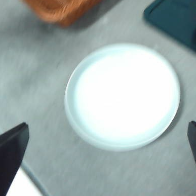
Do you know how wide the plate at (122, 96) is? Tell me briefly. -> Best guess: 7.4 in.
